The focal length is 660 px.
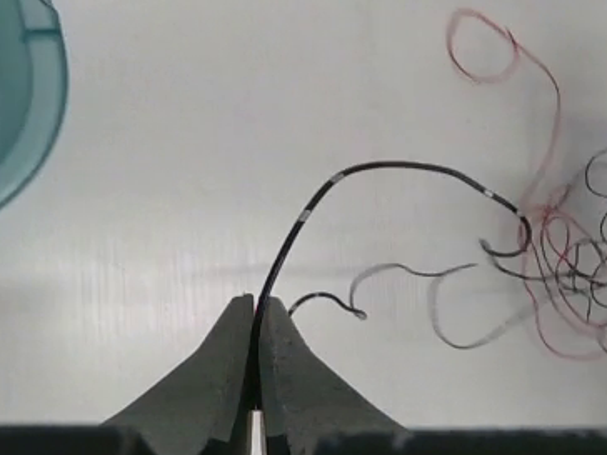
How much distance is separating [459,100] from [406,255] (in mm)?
130

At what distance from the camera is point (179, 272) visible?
39.6cm

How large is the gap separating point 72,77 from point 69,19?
36 millimetres

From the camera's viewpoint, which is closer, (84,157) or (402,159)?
(84,157)

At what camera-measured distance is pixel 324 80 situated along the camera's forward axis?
45.5 centimetres

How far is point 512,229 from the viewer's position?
1.704ft

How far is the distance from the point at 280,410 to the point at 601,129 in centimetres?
56.5

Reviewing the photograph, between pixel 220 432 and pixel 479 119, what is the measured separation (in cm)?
47.5

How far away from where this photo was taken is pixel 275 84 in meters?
0.437

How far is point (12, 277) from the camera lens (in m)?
0.352

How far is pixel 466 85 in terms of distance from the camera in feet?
1.678

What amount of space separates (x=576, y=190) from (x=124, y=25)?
38.2 centimetres

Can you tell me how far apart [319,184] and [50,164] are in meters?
0.174

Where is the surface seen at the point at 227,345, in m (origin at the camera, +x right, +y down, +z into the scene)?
(-0.013, 0.020, 0.110)

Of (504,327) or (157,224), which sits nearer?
(157,224)

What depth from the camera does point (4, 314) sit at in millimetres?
349

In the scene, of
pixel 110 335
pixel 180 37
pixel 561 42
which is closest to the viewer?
pixel 110 335

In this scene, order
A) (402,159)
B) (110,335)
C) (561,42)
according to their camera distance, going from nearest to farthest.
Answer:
(110,335) → (402,159) → (561,42)

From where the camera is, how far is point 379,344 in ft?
1.492

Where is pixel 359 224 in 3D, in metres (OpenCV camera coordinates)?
(0.036, -0.002, 0.456)

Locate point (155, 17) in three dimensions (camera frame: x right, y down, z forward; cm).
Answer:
(-9.4, -13.1, 40.4)

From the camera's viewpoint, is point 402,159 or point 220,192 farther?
point 402,159

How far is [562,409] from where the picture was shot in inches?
20.73
